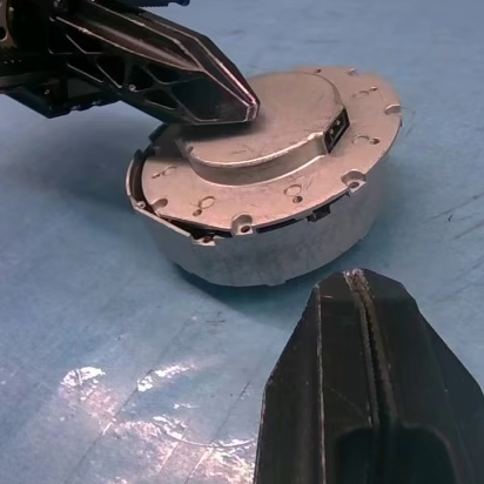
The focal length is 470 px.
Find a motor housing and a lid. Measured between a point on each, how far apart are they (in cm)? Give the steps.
Motor housing: at (280, 250), depth ~ 14.3 cm
Lid: at (267, 145), depth ~ 14.6 cm
Gap across the image ~ 3.4 cm
Depth gap = 14.6 - 14.3 = 0.3 cm
Distance = sqrt(gap across the image**2 + depth gap**2) = sqrt(3.4**2 + 0.3**2) = 3.4 cm
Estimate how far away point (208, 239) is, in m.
0.143
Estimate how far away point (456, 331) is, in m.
0.149
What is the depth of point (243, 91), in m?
0.149
